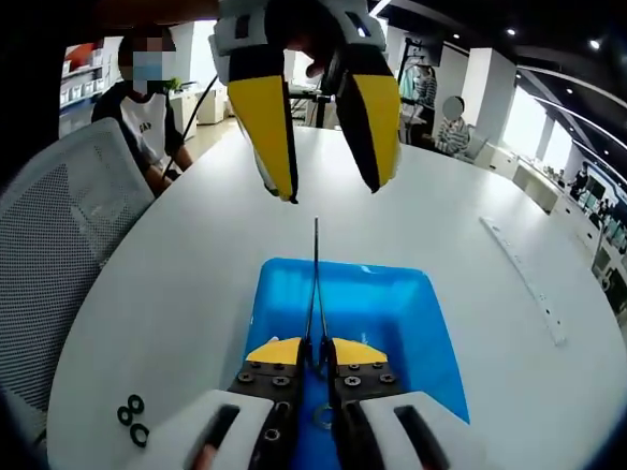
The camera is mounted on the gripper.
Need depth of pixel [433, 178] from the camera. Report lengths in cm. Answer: 48.5 centimeters
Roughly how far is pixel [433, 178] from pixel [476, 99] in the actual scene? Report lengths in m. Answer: 4.041 meters
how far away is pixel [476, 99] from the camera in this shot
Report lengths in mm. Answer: 2672 millimeters
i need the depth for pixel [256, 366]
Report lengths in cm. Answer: 7.2 centimeters
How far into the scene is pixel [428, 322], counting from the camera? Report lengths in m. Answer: 0.134 meters
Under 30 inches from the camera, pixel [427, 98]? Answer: nope
